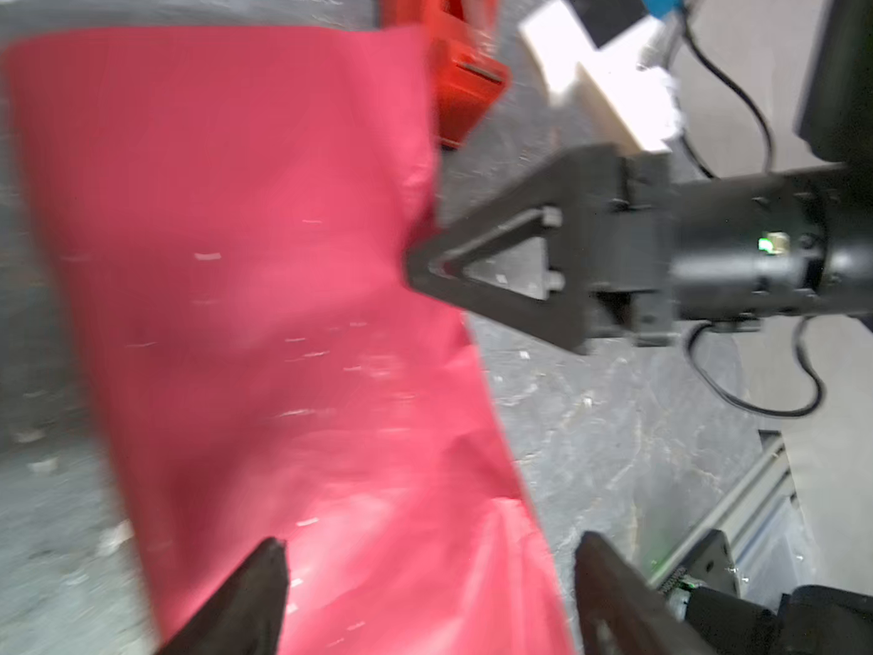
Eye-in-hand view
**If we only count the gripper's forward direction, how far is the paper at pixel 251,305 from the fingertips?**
~68 mm

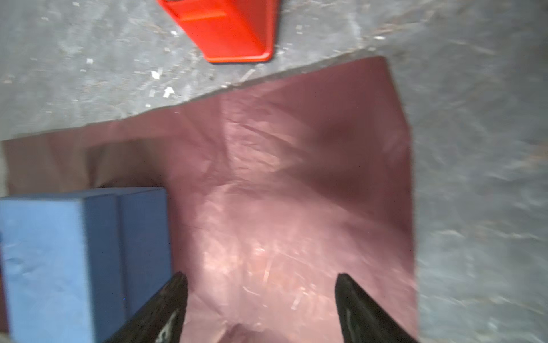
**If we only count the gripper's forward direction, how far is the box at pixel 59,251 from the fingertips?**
~45 mm

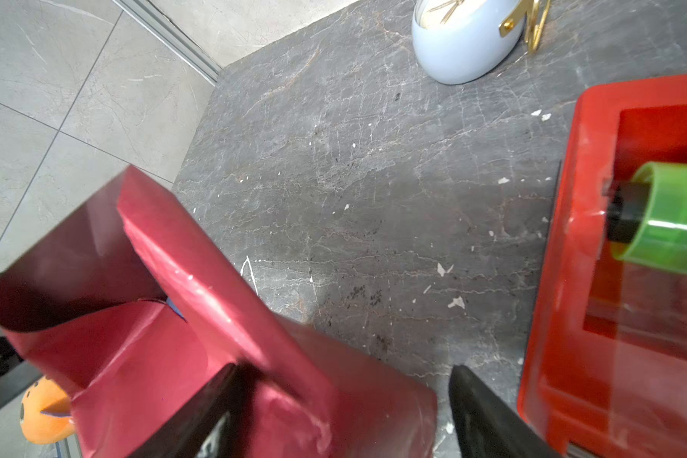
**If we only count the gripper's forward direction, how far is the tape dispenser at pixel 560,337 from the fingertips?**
~15 mm

